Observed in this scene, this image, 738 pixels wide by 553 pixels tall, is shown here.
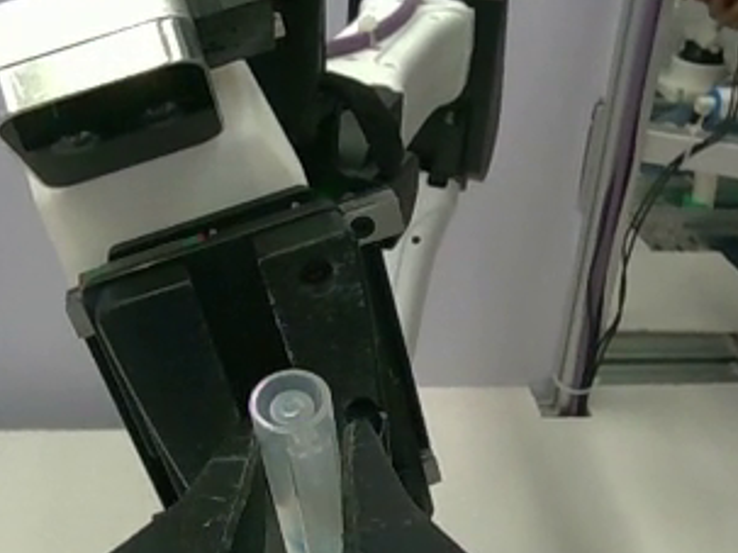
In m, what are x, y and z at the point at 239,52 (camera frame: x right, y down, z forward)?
(-0.028, -0.048, 0.206)

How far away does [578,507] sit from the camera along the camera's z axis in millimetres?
803

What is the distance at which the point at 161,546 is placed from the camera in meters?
0.09

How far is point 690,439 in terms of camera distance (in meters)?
0.91

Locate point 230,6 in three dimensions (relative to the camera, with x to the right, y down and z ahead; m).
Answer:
(-0.028, -0.053, 0.190)

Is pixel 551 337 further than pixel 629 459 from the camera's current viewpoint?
Yes

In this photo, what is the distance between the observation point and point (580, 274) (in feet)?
2.90

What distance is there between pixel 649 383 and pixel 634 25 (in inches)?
15.69

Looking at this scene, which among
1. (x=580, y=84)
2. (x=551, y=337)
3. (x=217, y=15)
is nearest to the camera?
(x=217, y=15)

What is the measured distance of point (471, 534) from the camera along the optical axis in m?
0.76

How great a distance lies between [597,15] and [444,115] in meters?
0.29

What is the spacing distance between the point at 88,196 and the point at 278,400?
0.319ft

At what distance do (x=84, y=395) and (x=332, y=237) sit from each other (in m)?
0.76

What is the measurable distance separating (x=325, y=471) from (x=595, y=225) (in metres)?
0.75

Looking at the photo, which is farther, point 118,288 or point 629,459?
point 629,459

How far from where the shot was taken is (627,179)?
0.84 meters

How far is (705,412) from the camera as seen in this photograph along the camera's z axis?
95.6 centimetres

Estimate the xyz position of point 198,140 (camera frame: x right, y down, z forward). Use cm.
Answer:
(-3.8, -3.0, 21.3)

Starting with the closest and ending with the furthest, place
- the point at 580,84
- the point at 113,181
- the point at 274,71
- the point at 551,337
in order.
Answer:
the point at 113,181 → the point at 274,71 → the point at 580,84 → the point at 551,337

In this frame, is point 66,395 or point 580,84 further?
point 66,395

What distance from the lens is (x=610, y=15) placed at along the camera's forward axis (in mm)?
795

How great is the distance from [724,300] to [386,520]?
1179mm

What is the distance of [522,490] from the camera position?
32.07 inches
